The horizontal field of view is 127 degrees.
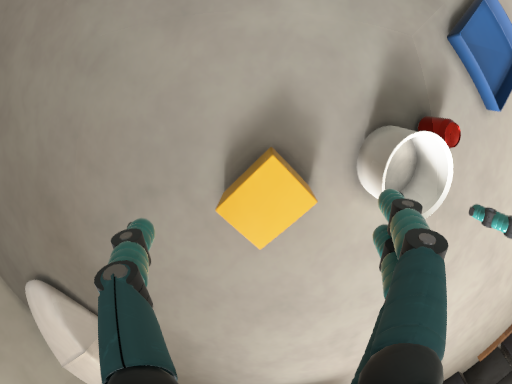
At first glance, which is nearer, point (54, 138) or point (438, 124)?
point (438, 124)

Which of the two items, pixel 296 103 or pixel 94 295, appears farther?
pixel 94 295

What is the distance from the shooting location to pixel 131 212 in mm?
578

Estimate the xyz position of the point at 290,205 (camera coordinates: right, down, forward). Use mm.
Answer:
(67, 26, 445)

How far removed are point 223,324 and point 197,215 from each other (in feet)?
1.427

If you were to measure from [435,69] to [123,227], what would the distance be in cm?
97.3

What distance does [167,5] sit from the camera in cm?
39.2

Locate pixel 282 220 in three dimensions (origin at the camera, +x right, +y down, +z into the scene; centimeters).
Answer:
(5.3, 5.7, 45.7)

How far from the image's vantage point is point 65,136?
1.659 feet

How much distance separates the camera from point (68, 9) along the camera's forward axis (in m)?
0.367

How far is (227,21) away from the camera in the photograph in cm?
41.1

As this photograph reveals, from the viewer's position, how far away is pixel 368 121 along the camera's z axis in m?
0.476

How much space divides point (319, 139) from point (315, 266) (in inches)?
13.77

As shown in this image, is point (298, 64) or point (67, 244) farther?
point (67, 244)

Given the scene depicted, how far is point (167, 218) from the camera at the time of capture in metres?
0.578

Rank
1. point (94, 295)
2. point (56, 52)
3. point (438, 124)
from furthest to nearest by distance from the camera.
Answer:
point (94, 295) → point (56, 52) → point (438, 124)

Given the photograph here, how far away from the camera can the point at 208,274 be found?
2.089ft

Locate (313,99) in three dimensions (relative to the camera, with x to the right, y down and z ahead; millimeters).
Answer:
(126, -202, 467)

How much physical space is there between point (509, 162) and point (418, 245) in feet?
3.205

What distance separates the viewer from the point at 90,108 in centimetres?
48.0

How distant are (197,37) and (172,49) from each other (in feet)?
0.209

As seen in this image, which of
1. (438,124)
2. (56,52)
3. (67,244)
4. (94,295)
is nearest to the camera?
(438,124)

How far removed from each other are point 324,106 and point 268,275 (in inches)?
18.50
